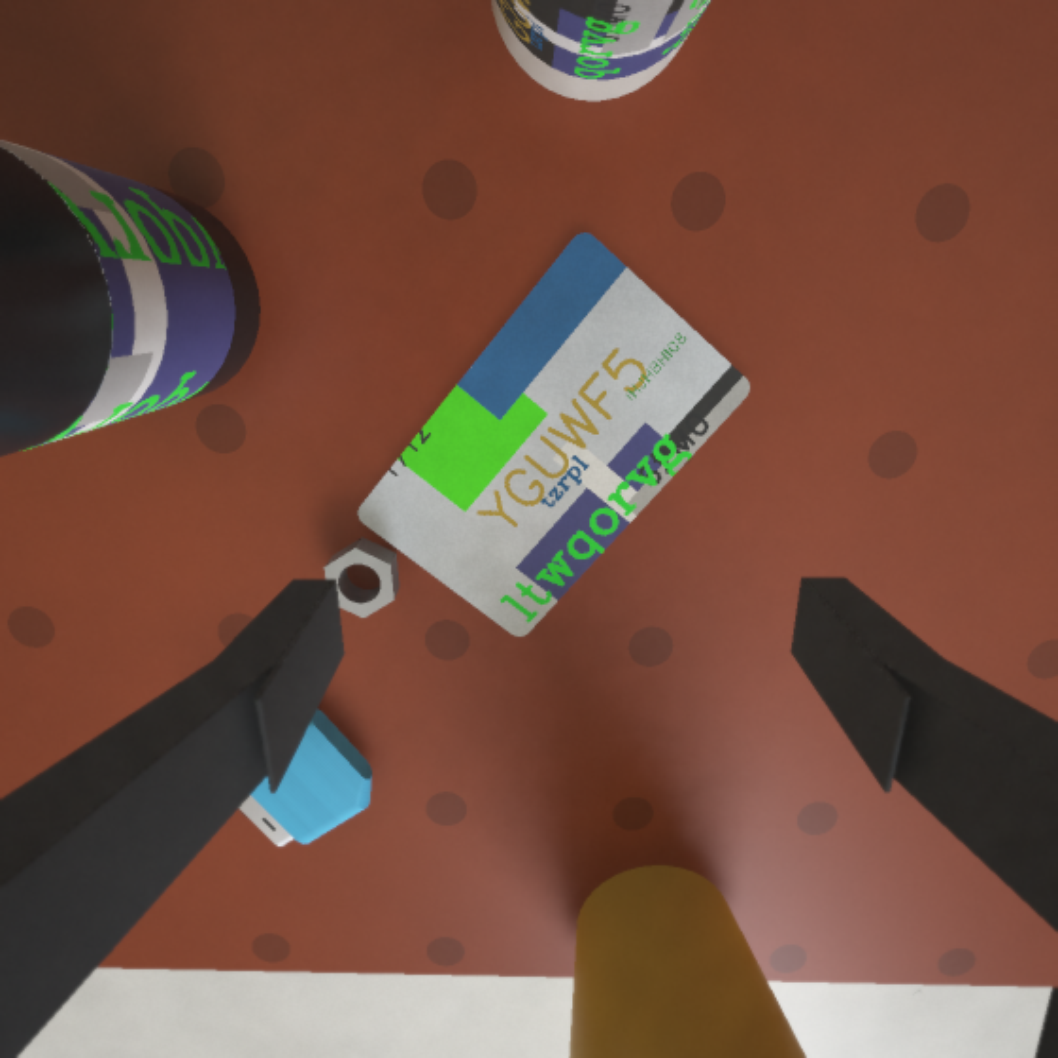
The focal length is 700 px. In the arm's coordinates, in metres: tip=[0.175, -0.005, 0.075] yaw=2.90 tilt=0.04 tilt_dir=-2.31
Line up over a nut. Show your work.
Nut: at (356, 594)
Going straight down, the gripper lands at: (549, 496)
Error right in the image ≈ -0.049 m
Error up in the image ≈ -0.023 m
Image right, in the arm's axes = (cos(yaw), sin(yaw)) = (cos(2.90), sin(2.90)) = (-0.971, 0.239)
Image up, in the arm's axes = (-sin(yaw), cos(yaw)) = (-0.239, -0.971)
Move = error right × image right + error up × image up = -0.049 × (-0.971, 0.239) + (-0.023) × (-0.239, -0.971) = (0.053, 0.011) m
New position = tip + move = (0.175, -0.005) + (0.053, 0.011) = (0.228, 0.006) m
Distance to move = √(0.053² + 0.011²) = 0.054 m
Lined up before the move (within 0.02 m)? 0.054 ≥ 0.02, so no
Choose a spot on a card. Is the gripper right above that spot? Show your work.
Card: at (554, 439)
Going straight down, the gripper lands at: (549, 496)
Error right in the image ≈ 0.002 m
Error up in the image ≈ 0.015 m
Image right, in the arm's axes = (cos(yaw), sin(yaw)) = (cos(2.90), sin(2.90)) = (-0.971, 0.239)
Image up, in the arm's axes = (-sin(yaw), cos(yaw)) = (-0.239, -0.971)
Move = error right × image right + error up × image up = 0.002 × (-0.971, 0.239) + 0.015 × (-0.239, -0.971) = (-0.006, -0.014) m
New position = tip + move = (0.175, -0.005) + (-0.006, -0.014) = (0.169, -0.019) m
Distance to move = √((-0.006)² + (-0.014)²) = 0.015 m
Lined up (within 0.02 m)? 0.015 < 0.02, so yes
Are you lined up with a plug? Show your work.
Plug: at (312, 788)
Going straight down, the gripper lands at: (549, 496)
Error right in the image ≈ -0.063 m
Error up in the image ≈ -0.077 m
Image right, in the arm's axes = (cos(yaw), sin(yaw)) = (cos(2.90), sin(2.90)) = (-0.971, 0.239)
Image up, in the arm's axes = (-sin(yaw), cos(yaw)) = (-0.239, -0.971)
Move = error right × image right + error up × image up = -0.063 × (-0.971, 0.239) + (-0.077) × (-0.239, -0.971) = (0.080, 0.060) m
New position = tip + move = (0.175, -0.005) + (0.080, 0.060) = (0.255, 0.055) m
Distance to move = √(0.080² + 0.060²) = 0.100 m
Lined up (within 0.02 m)? 0.100 ≥ 0.02, so no
